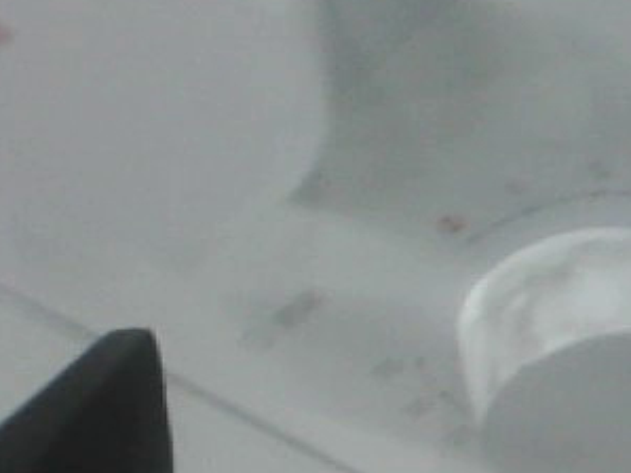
Q: Estimate the distance between the camera and point <28, 226>.
a: 3cm
b: 6cm
c: 13cm
A: c
Q: Point <482, 345> — depth?
a: 27cm
b: 13cm
A: b
Q: Could you tell me how far apart point <292, 469> and point <513, 353> really are?
a: 5cm
b: 8cm
A: a
Q: Estimate depth: point <484, 387>.
a: 13cm
b: 19cm
A: a
Q: Which of point <292, 469> and point <475, 326> is the camera farther from?
a: point <475, 326>
b: point <292, 469>
A: b
Q: How far does point <530, 364> sit from point <482, 345>? Roughly is fine.
A: 1cm.
